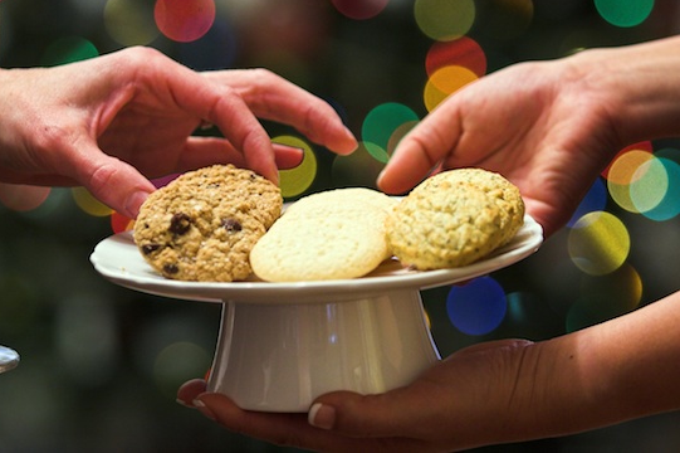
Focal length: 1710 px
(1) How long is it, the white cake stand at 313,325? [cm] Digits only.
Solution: 19.5
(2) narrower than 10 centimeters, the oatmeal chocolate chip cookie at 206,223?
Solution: Yes
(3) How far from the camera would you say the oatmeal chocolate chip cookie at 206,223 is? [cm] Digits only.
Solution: 80.6
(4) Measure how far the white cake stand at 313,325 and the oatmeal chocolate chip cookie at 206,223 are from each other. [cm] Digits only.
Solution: 7.7
